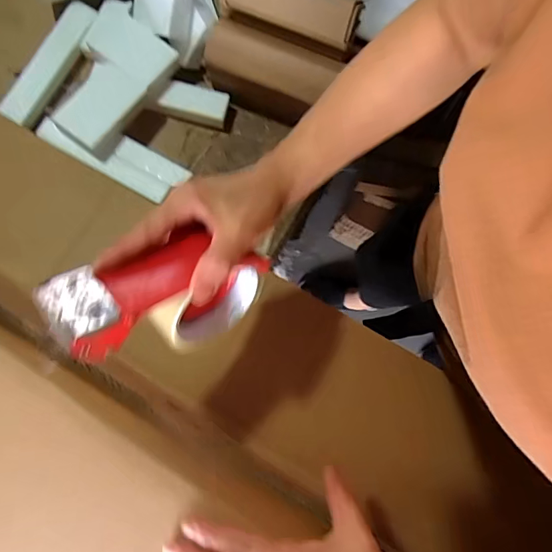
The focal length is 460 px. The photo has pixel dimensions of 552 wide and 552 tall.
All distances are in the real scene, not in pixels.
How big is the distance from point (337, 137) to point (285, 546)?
30.4cm

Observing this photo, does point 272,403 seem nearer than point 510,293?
No

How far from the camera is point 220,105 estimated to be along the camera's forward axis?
24.75 inches

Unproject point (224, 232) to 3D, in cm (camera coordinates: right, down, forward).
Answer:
(-3.6, -3.0, 31.7)

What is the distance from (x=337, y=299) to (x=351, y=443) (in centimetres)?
75.4

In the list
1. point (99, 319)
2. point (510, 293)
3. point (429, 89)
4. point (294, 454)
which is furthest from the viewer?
point (294, 454)

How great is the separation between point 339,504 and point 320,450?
0.657 feet

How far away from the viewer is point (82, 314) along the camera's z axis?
287mm

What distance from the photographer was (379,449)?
0.56 metres

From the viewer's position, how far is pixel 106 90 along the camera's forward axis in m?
0.59

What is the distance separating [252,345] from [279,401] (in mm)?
72

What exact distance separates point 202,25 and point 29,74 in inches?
9.89

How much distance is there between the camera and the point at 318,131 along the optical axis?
14.14 inches

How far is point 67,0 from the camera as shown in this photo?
0.61m

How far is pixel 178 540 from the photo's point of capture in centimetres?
33.0

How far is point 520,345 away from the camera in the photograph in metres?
0.24

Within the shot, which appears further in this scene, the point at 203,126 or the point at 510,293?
the point at 203,126

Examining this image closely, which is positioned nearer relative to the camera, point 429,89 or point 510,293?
point 510,293

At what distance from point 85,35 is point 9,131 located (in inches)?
6.73

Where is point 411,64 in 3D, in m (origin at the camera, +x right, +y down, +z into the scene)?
(0.103, -0.162, 0.354)

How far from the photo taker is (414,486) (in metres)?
0.57

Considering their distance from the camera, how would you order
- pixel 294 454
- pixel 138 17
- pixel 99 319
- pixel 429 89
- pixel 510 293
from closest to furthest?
1. pixel 510 293
2. pixel 99 319
3. pixel 429 89
4. pixel 294 454
5. pixel 138 17

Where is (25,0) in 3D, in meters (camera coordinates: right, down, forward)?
(-0.384, -0.423, 0.660)
